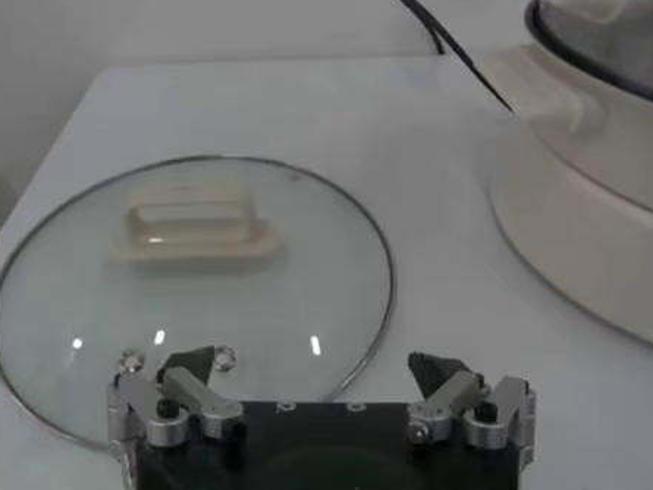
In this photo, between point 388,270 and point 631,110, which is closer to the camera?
point 631,110

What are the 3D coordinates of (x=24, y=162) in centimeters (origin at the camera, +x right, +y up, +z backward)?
(-43.0, 11.8, -64.9)

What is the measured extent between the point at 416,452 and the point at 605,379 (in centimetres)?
19.9

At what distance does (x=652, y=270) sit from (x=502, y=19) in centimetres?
46.9

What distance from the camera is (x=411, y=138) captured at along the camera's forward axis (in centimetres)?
47.6

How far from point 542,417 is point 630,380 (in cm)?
6.2

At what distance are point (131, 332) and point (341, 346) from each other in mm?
129

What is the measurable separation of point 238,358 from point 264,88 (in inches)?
14.27

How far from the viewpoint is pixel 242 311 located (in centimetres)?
30.5

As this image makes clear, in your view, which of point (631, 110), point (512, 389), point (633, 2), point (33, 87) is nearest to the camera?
point (512, 389)

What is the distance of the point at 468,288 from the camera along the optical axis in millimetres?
337

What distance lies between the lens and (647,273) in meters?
0.28

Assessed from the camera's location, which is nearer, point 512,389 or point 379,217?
point 512,389

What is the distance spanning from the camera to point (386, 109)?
1.699 feet

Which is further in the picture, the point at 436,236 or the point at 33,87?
the point at 33,87

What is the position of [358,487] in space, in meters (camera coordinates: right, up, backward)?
(0.008, -0.062, -0.125)

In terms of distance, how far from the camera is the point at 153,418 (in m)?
0.14

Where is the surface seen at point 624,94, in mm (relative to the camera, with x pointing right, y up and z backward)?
(142, 72, -242)

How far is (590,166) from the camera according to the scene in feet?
0.91

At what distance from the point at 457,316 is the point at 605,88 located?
15.1 centimetres

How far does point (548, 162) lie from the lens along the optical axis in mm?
307

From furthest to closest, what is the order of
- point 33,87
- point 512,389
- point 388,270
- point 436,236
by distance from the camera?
point 33,87 > point 436,236 > point 388,270 > point 512,389

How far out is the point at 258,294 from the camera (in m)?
0.32
